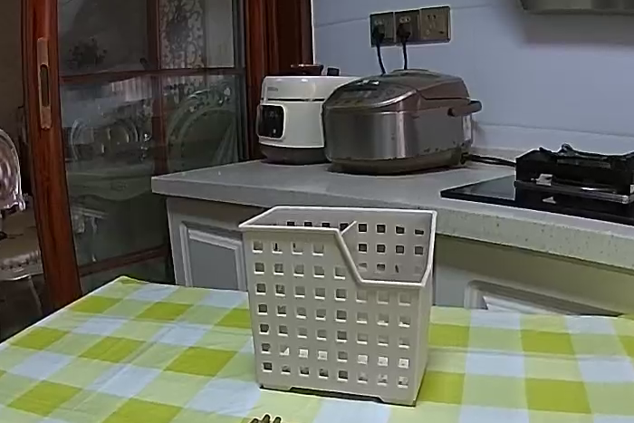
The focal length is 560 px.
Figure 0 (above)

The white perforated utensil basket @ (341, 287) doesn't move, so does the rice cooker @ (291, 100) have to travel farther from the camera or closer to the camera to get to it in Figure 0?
closer
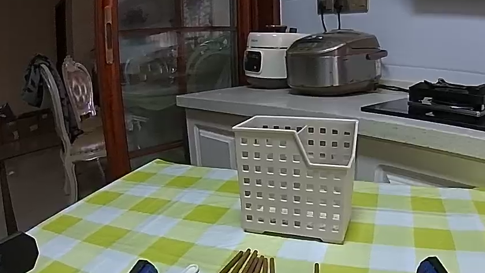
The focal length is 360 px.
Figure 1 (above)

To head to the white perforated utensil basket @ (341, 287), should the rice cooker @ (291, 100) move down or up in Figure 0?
down
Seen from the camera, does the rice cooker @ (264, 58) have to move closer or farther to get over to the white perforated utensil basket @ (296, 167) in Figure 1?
closer
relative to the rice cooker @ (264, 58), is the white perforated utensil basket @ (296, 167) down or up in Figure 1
down
